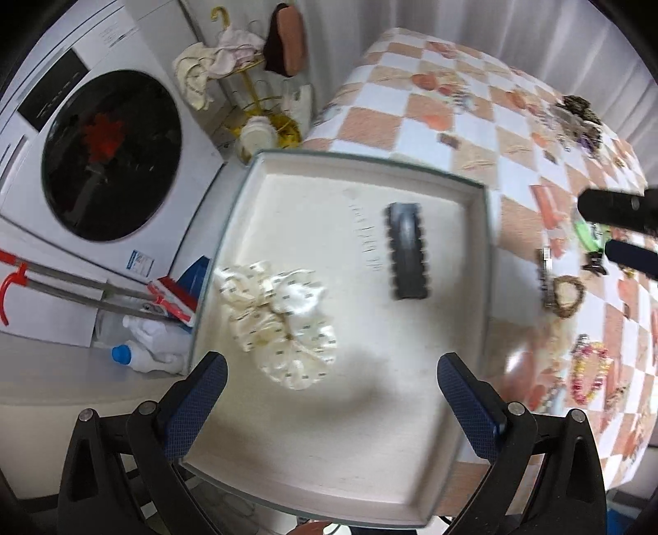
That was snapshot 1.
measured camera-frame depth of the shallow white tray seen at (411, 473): 16.0 centimetres
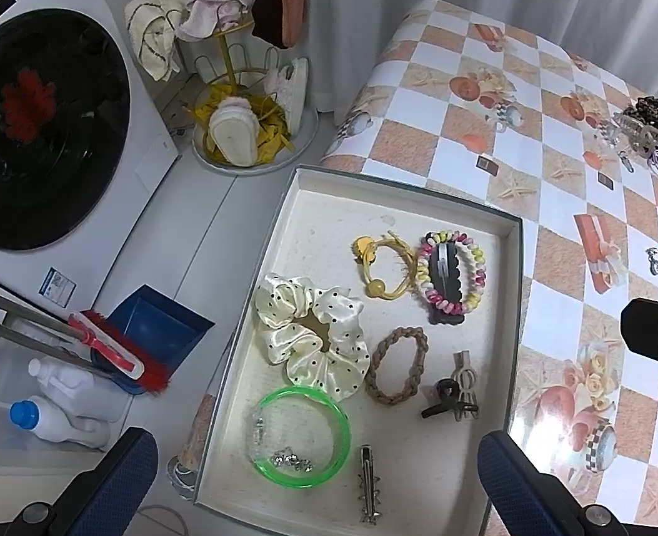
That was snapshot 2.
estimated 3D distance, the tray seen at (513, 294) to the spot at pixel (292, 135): 93.3 centimetres
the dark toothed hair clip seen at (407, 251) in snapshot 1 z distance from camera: 19.7 centimetres
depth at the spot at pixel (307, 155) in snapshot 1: 20.2 centimetres
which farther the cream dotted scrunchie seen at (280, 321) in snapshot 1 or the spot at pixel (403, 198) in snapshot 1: The spot at pixel (403, 198) in snapshot 1
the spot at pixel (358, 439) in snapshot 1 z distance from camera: 17.1 centimetres
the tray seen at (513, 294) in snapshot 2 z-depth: 29.8 centimetres
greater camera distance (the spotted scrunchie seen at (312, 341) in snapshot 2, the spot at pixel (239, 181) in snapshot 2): The spot at pixel (239, 181) in snapshot 2
